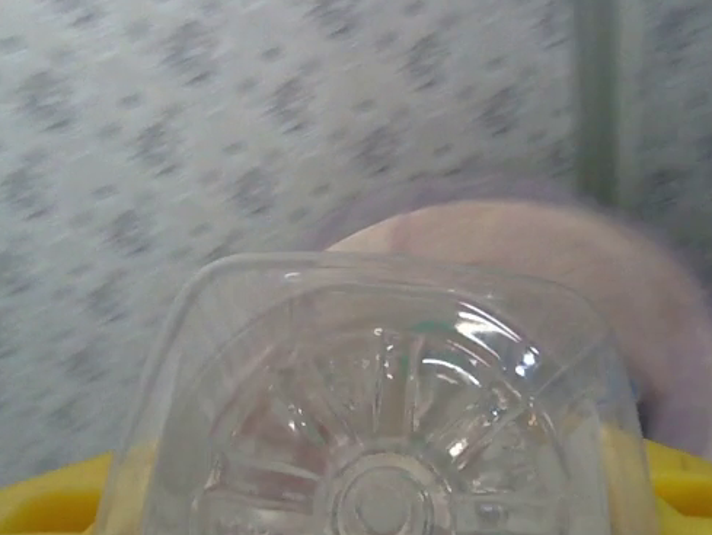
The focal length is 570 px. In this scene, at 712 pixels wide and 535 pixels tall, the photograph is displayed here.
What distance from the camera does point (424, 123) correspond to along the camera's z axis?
0.494 m

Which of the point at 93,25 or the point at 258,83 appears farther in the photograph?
the point at 258,83

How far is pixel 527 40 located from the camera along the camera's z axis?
463 millimetres

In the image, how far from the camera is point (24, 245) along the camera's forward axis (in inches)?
19.61

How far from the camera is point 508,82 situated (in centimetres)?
48.3

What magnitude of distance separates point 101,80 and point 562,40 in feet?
1.229

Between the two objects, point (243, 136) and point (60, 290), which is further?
point (60, 290)

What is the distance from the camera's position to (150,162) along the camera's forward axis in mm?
472

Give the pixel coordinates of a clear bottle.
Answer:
[386, 458]

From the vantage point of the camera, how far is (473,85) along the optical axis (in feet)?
1.574

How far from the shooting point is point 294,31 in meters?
0.428

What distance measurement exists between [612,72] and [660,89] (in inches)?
1.84

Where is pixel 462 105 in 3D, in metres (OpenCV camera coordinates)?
(0.093, -0.142, 0.489)

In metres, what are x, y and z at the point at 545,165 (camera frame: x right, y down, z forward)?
(0.183, -0.099, 0.542)

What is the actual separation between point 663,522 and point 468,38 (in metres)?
0.451

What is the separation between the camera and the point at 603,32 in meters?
0.439

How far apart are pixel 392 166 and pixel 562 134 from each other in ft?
0.540

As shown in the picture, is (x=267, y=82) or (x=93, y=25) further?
(x=267, y=82)
